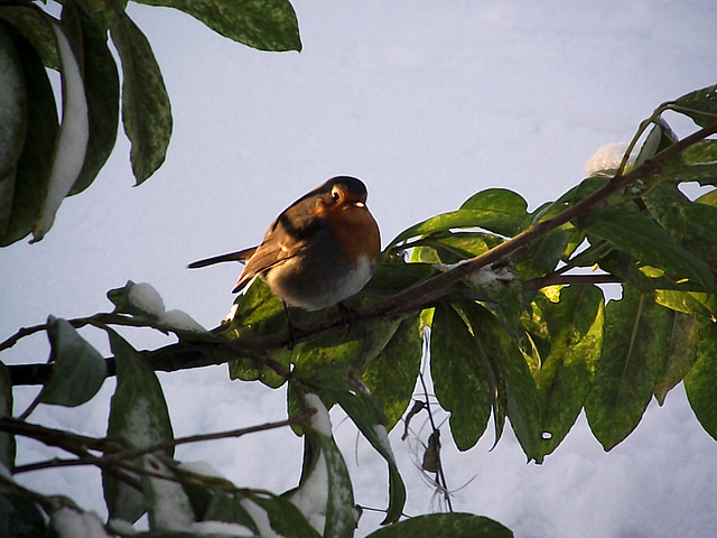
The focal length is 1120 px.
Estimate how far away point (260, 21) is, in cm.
59.9
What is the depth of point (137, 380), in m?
0.532
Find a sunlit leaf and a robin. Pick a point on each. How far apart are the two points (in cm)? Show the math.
Sunlit leaf: pixel (568, 360), depth ≈ 72.7 cm
Robin: pixel (315, 248), depth ≈ 81.8 cm
Difference across the image ≈ 18.3 cm
Depth difference = 81.8 - 72.7 = 9.1 cm
Distance = √(difference across the image² + depth difference²) = √(18.3² + 9.1²) = 20.4 cm
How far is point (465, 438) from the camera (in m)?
0.661
